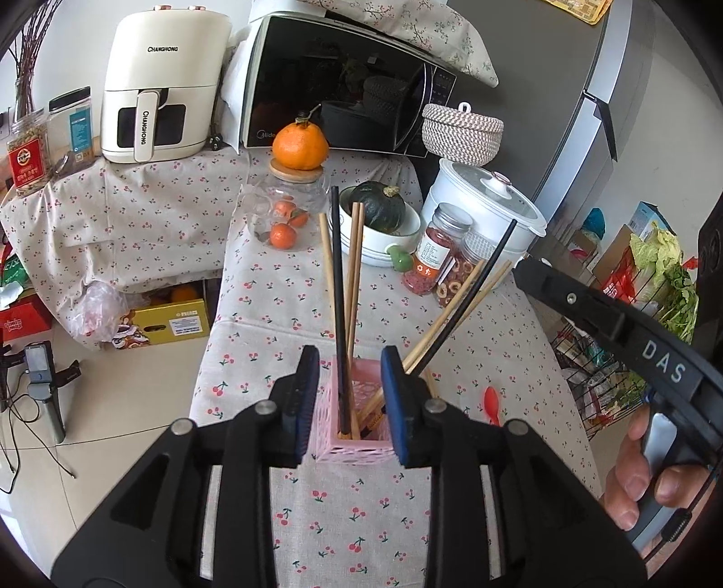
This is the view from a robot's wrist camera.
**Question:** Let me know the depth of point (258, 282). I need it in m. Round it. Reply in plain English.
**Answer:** 0.37 metres from the camera.

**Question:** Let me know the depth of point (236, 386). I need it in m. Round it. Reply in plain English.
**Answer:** 0.27 metres from the camera.

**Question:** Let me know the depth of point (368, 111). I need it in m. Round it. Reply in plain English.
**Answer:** 0.48 metres from the camera.

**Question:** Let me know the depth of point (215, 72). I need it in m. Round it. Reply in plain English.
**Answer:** 0.35 metres from the camera.

